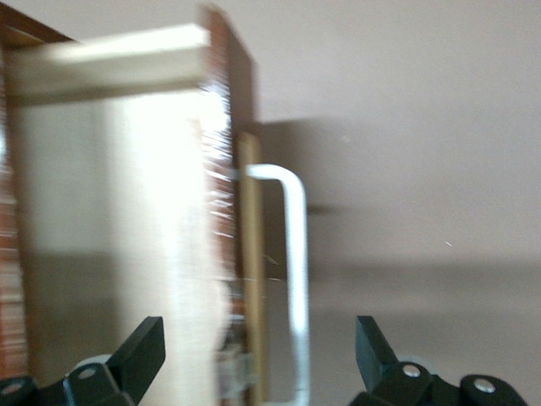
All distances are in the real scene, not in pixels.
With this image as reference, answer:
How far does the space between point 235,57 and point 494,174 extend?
260mm

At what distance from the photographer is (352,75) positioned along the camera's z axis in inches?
12.83

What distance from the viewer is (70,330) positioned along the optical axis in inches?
9.29

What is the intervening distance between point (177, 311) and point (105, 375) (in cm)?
15.2

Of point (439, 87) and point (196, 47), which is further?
point (439, 87)

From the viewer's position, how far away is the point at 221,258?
6.98 inches

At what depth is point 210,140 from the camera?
17.5 centimetres

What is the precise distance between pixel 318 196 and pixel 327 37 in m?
0.162

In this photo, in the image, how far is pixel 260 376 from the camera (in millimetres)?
204

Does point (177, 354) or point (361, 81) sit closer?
point (177, 354)

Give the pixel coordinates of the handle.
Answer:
(296, 279)

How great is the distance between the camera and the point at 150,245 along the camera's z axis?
253mm

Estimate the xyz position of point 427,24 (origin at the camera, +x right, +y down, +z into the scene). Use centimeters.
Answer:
(14.6, -17.2, 30.8)

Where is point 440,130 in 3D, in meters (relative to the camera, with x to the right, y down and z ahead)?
(0.160, -0.072, 0.310)

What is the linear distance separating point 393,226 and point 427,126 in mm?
101

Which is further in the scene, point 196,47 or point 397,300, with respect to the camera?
point 397,300

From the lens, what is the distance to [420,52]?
31.0 cm

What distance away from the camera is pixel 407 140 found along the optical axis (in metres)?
0.317
